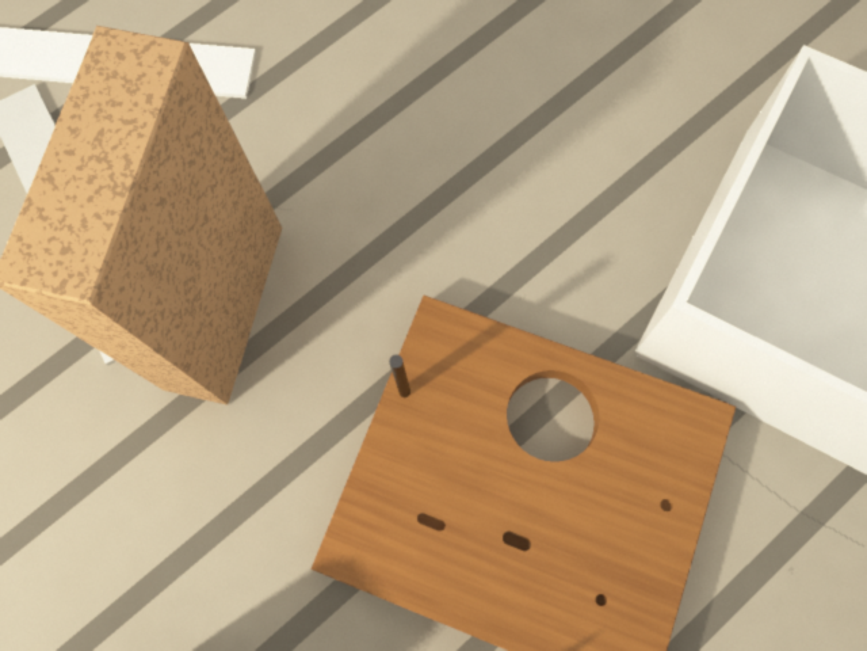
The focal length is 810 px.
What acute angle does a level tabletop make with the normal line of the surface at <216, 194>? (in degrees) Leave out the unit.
0
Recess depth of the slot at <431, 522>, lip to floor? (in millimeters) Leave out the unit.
5
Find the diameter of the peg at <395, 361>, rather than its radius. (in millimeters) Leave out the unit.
5
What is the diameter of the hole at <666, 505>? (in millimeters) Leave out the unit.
5
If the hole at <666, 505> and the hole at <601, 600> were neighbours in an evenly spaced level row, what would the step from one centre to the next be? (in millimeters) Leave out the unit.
45
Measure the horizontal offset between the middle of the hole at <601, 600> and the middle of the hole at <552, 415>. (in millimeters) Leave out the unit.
72
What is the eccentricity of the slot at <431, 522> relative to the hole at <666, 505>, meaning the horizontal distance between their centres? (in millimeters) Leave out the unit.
92
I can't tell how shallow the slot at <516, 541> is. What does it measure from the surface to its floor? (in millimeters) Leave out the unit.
9
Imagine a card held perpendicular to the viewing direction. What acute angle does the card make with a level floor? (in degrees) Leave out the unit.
17
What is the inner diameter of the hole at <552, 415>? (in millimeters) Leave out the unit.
37
